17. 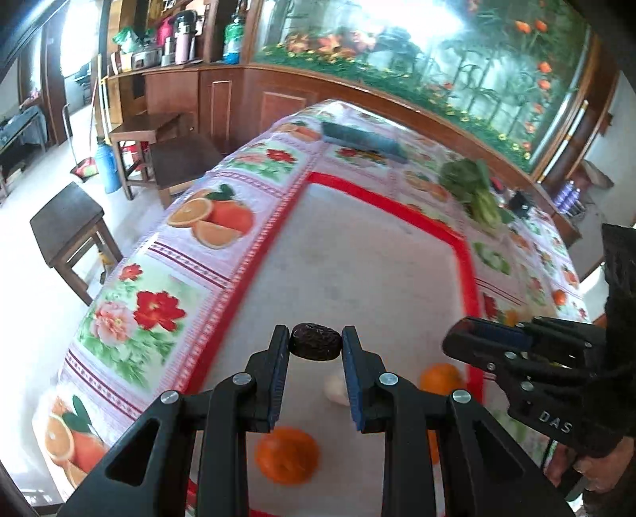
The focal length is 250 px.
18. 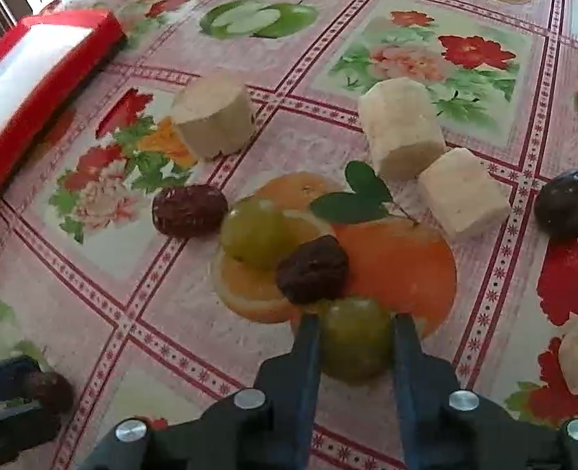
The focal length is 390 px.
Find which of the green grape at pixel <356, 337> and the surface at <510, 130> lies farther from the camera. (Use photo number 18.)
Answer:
the surface at <510, 130>
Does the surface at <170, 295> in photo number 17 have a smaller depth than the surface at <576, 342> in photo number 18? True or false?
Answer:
false
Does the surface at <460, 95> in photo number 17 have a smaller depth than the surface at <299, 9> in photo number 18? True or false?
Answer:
false
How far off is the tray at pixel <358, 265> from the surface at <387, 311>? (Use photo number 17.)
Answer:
~0.051 m
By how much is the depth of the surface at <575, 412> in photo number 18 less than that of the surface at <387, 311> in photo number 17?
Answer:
0.108 m
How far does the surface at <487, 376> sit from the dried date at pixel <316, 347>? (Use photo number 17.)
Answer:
~0.204 m
